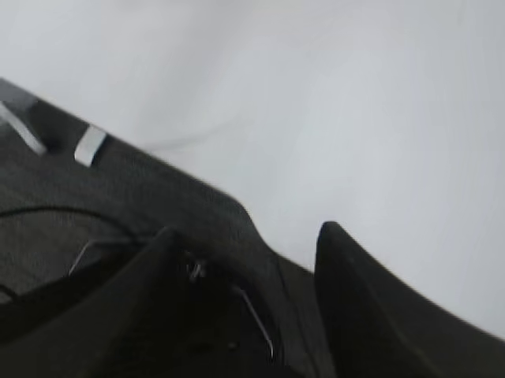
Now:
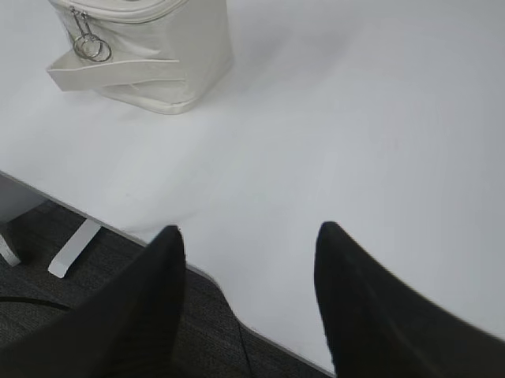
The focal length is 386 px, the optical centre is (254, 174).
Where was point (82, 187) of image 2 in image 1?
[92, 109]
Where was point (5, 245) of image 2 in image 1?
[29, 134]
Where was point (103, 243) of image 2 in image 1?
hidden
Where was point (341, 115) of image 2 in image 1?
out of view
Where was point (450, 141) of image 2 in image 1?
out of view
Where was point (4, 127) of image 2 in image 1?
out of view
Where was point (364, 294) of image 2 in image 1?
on the gripper
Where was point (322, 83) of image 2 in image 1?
out of view
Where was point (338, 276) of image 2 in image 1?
on the gripper
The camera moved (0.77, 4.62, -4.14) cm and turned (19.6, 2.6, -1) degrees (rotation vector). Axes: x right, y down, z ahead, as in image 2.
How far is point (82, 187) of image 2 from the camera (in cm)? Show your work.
Match in image 1: (92, 109)
Lens distortion: small
Without the rotation = (92, 109) rotated by (-19.6, -2.6, 1) degrees = (71, 239)
Parallax in y = 239 - 187 = 52 px
Pixels from centre = 239 - 174 = 65 px
Depth = (focal length * move down - pixels from centre * move ahead) / parallax = (386 * 4.62 - 65 * (-4.14)) / 52 = (1783.32 - (-269.1)) / 52 = 2052.42 / 52 = 39.5 cm
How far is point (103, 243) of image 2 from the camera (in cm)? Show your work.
Match in image 1: hidden, so can't triangulate
Estimated depth: about 110.2 cm
